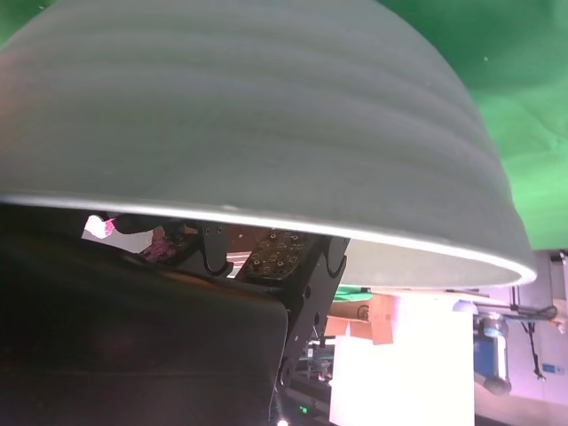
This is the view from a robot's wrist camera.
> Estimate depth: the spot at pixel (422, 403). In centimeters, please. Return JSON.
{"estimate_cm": 224.6}
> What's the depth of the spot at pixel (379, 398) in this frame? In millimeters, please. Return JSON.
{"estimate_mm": 2437}
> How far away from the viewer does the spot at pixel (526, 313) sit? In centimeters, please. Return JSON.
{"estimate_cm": 227.7}
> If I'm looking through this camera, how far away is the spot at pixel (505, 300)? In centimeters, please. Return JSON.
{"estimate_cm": 218.9}
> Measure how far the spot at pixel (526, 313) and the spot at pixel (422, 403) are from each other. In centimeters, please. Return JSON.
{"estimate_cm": 91.9}
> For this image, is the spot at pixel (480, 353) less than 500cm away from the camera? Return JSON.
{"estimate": true}
